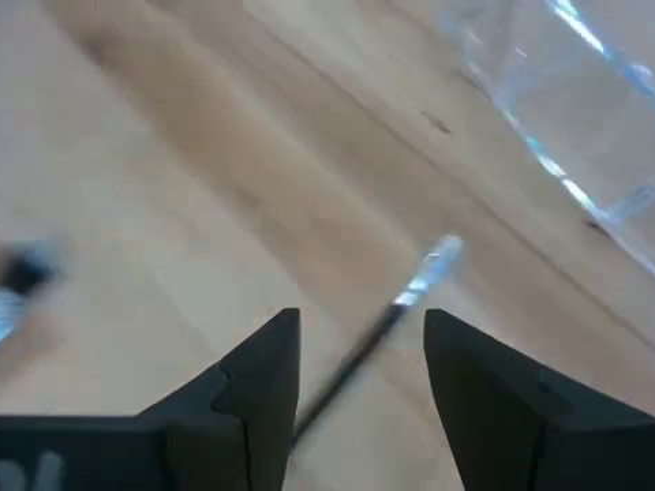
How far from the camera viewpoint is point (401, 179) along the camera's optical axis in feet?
0.614

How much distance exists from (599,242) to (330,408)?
4.75 inches

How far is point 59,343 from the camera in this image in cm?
17.4

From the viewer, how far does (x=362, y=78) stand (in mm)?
205

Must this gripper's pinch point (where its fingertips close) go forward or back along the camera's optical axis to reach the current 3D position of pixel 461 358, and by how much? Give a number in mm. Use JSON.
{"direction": "back", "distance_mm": 26}

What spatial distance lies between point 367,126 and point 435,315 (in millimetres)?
117

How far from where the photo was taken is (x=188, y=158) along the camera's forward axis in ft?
0.649

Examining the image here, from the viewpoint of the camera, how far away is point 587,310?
0.164m

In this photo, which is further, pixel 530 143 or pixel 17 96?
pixel 17 96

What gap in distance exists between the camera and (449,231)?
0.178 m

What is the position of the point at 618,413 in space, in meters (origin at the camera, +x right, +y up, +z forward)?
(0.039, -0.022, 0.059)

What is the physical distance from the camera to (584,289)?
0.167m

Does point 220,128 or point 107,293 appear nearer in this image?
point 107,293

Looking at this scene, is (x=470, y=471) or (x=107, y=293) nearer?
(x=470, y=471)

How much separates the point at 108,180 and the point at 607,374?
215mm

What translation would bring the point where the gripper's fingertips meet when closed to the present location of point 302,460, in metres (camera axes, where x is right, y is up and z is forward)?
(-0.018, -0.056, 0.045)

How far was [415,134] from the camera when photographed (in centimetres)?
19.3

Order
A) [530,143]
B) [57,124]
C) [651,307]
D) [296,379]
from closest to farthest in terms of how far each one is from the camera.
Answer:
1. [296,379]
2. [651,307]
3. [530,143]
4. [57,124]

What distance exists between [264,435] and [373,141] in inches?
5.88

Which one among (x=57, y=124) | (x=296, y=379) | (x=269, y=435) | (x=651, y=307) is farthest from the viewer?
(x=57, y=124)

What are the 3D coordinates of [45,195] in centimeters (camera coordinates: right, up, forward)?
(-12.7, 2.2, 19.7)

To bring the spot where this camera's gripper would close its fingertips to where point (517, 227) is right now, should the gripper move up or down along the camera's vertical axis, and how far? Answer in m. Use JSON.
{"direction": "up", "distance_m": 0.026}

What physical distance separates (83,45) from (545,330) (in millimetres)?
253

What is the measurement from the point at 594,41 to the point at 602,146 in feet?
0.180

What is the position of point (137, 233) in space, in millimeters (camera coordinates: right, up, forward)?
(-81, 5, 188)

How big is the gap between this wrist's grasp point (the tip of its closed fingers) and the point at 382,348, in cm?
6.0

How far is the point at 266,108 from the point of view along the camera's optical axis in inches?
8.02
